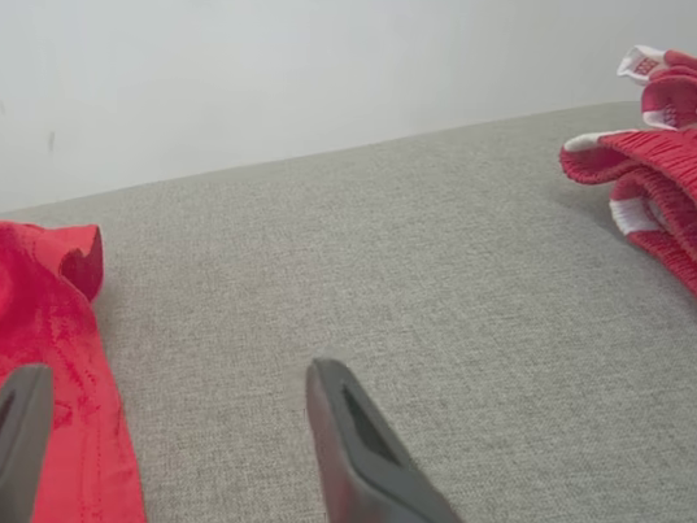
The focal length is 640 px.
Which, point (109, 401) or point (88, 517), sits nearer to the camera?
point (88, 517)

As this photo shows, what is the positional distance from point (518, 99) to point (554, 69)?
37 mm

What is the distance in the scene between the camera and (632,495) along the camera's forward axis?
0.597ft

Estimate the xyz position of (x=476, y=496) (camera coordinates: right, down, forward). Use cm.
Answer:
(3.6, 6.5, 18.0)

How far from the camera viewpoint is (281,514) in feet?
0.567

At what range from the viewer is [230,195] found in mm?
378

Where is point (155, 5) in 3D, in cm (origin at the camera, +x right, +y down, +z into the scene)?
(-15.7, -20.8, 53.4)

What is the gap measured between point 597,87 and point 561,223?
0.390 meters

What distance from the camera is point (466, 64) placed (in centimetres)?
61.7

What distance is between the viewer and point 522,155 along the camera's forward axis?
39.5 cm

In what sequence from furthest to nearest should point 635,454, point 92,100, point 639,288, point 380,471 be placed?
point 92,100
point 639,288
point 635,454
point 380,471

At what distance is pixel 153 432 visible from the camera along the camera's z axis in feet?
0.649

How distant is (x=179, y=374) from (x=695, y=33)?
23.69 inches

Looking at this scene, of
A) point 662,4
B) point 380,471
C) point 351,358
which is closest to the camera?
point 380,471

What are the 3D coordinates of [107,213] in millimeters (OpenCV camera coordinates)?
(-142, -31, 370)

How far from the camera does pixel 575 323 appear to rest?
245 millimetres

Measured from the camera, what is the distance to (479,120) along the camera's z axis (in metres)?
0.640

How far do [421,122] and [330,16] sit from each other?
0.408ft

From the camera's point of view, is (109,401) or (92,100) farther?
(92,100)

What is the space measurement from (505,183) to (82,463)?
0.256 m

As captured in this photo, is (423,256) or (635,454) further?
(423,256)

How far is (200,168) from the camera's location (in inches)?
23.41

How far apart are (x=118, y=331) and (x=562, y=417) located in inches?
6.40
